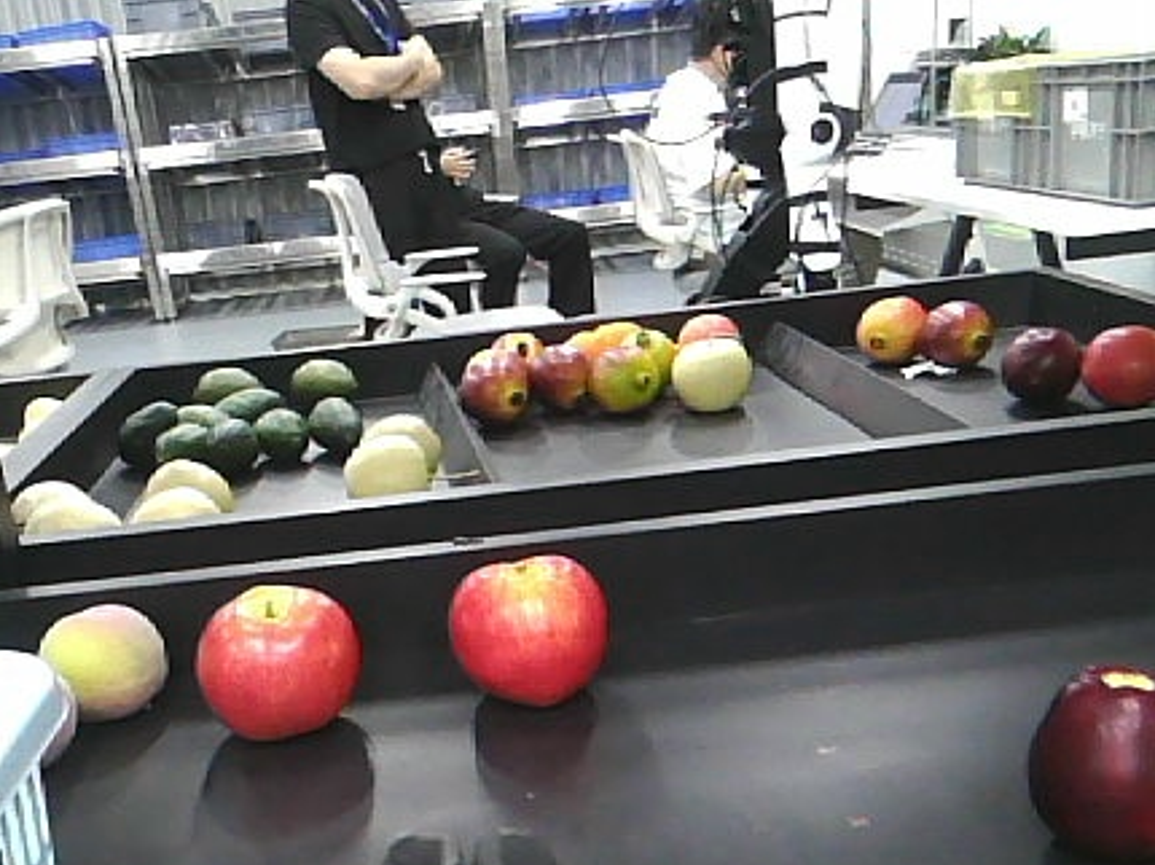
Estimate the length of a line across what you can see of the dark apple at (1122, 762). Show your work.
True size ≈ 8.3 cm
Edges: (1122, 667), (1122, 860)
Size in pixels = 860 - 667 = 193 px
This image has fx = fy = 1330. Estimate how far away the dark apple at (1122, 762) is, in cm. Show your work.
Depth = focal length · true size / size in pixels = 1330 · 8.3 / 193 = 57.2 cm
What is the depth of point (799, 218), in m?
2.305
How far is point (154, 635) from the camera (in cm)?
86.8
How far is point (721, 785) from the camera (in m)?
0.696
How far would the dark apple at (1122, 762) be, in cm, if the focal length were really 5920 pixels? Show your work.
Depth = focal length · true size / size in pixels = 5920 · 8.3 / 193 = 254.6 cm
